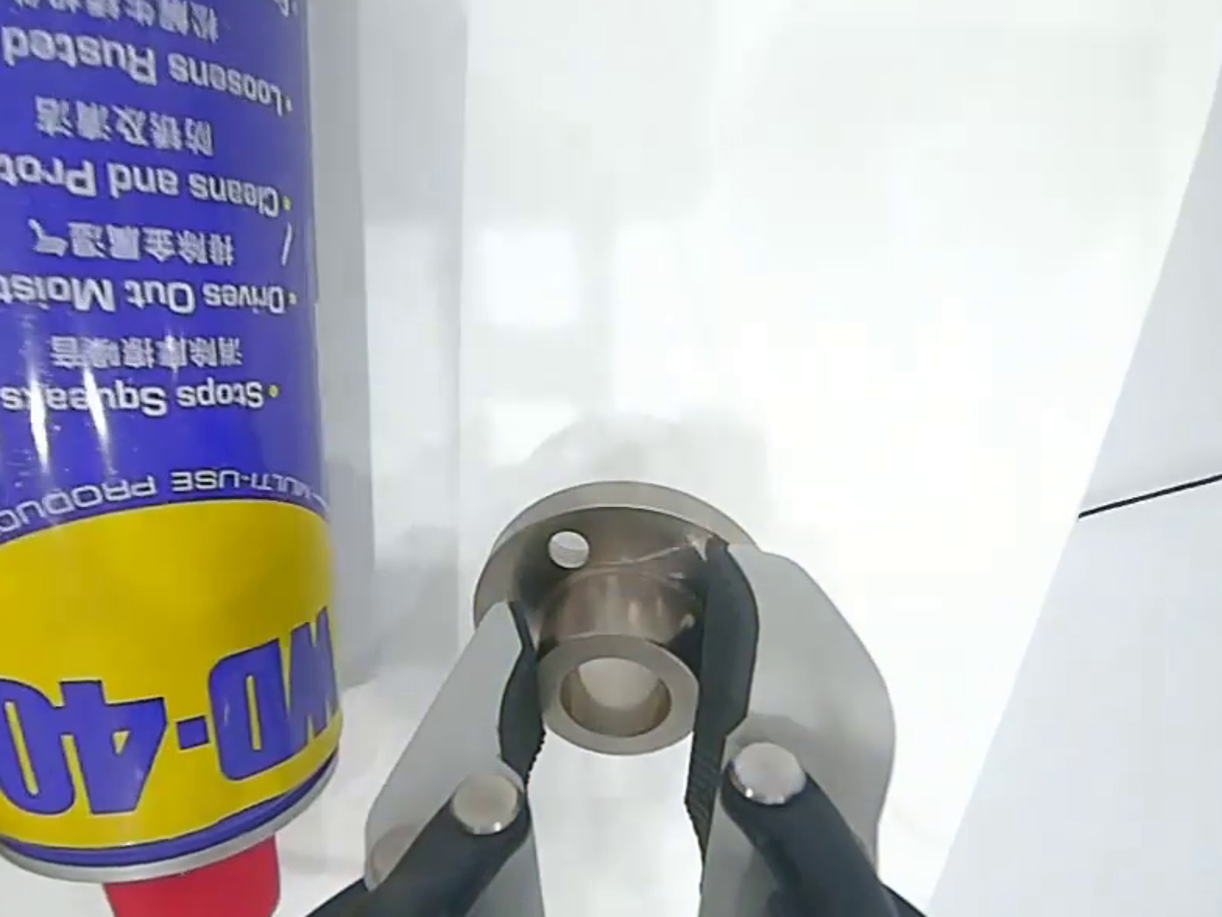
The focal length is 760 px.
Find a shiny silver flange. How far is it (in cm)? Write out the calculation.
Pixel: (600, 563)
Edges: (559, 734), (638, 483)
Size in the image = √((638 - 559)² + (734 - 483)²) = 263 px
True size ≈ 4.5 cm
Depth = focal length · true size / size in the image = 760 · 4.5 / 263 = 13.0 cm
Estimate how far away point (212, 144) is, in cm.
9.9
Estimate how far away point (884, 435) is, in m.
0.17
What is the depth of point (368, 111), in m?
0.14
